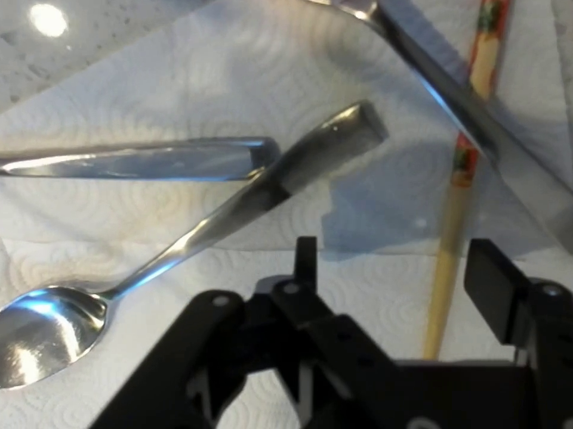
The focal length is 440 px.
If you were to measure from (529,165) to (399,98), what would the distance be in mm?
55

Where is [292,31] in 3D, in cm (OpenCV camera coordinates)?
(0.2, -5.8, 13.9)

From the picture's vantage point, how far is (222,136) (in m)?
0.159

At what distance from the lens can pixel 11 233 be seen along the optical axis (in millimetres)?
186

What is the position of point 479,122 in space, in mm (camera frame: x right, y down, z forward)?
(66, -32, 147)

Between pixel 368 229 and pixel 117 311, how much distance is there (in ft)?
0.386

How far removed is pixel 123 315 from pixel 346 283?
101mm

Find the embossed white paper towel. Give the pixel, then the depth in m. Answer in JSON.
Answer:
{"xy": [308, 220], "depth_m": 0.173}

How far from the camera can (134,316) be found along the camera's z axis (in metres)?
0.201

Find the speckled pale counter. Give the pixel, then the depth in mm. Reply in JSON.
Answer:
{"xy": [3, 75], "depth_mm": 153}

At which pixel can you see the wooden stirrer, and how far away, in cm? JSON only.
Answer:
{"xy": [453, 220], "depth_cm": 16.8}

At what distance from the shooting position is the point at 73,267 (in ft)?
0.631

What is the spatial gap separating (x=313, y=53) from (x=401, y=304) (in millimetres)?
112

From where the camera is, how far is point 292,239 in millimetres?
178

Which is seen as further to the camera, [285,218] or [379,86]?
[285,218]

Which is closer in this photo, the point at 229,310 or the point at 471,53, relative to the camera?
the point at 229,310

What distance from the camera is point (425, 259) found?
0.586ft

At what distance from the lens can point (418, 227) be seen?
17.2 cm

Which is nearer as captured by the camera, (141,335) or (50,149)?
(50,149)

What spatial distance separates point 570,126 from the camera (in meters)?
0.149

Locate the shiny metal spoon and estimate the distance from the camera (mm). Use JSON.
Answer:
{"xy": [37, 340], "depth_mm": 191}
